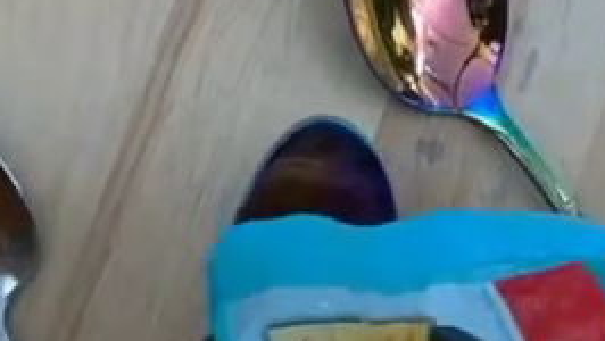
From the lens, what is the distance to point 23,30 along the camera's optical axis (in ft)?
0.462

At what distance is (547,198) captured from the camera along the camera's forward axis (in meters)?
0.167

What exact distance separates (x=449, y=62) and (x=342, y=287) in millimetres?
65

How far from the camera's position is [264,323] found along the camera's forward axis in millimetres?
97

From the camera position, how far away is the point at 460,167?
16.2 cm

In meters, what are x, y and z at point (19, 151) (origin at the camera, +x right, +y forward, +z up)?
(-0.054, 0.139, 0.004)

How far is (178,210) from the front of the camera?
0.146 meters

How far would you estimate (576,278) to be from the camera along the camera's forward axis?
0.383 feet

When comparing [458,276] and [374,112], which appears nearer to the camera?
[458,276]

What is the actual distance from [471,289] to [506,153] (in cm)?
6.2

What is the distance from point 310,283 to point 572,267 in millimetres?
45

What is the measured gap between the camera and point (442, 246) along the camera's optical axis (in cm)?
11.6

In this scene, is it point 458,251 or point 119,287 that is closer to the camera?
point 458,251

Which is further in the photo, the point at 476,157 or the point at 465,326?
the point at 476,157

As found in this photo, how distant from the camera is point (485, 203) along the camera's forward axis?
163 millimetres

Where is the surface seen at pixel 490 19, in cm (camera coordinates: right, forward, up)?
(3.7, 15.0, 3.0)

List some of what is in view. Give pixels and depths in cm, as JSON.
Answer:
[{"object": "blue-and-yellow snack packet", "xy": [574, 326], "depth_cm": 11.1}]

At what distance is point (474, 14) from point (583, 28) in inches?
1.53
